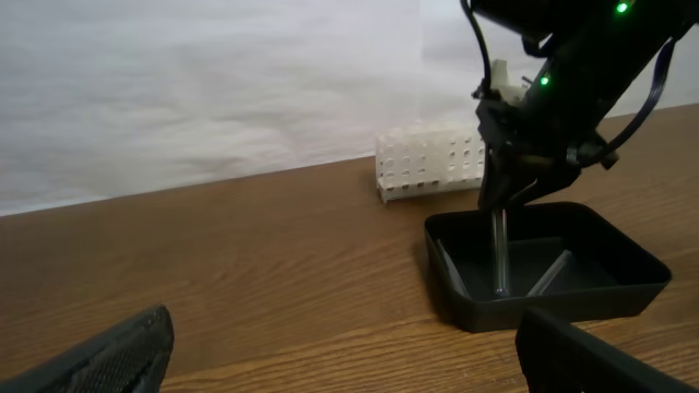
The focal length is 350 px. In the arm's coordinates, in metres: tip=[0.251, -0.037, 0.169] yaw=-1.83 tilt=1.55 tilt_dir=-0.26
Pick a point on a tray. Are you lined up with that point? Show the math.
Tray: at (612, 294)
Spot straight below the gripper: below the image
Gap right in the image ≈ 0.207 m
Gap up in the image ≈ 0.155 m
Image right, in the arm's axes = (cos(yaw), sin(yaw)) = (cos(-1.83), sin(-1.83)) = (-0.256, -0.967)
Image up, in the arm's axes = (-sin(yaw), cos(yaw)) = (0.967, -0.256)
Move = gap right · image right + gap up · image up = 0.207 · (-0.256, -0.967) + 0.155 · (0.967, -0.256) = (0.097, -0.240) m
Goal = tip + move = (0.251, -0.037) + (0.097, -0.240) = (0.348, -0.277) m
Length of the move = √(0.097² + (-0.240)²) = 0.259 m
Lined up (within 0.02 m)? 0.259 ≥ 0.02, so no
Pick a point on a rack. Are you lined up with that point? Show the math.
Rack: at (430, 164)
Spot straight below the gripper: below the image
Gap right in the image ≈ 0.102 m
Gap up in the image ≈ 0.391 m
Image right, in the arm's axes = (cos(yaw), sin(yaw)) = (cos(-1.83), sin(-1.83)) = (-0.256, -0.967)
Image up, in the arm's axes = (-sin(yaw), cos(yaw)) = (0.967, -0.256)
Move = gap right · image right + gap up · image up = 0.102 · (-0.256, -0.967) + 0.391 · (0.967, -0.256) = (0.352, -0.199) m
Goal = tip + move = (0.251, -0.037) + (0.352, -0.199) = (0.603, -0.236) m
Length of the move = √(0.352² + (-0.199)²) = 0.404 m
Lined up (within 0.02 m)? 0.404 ≥ 0.02, so no
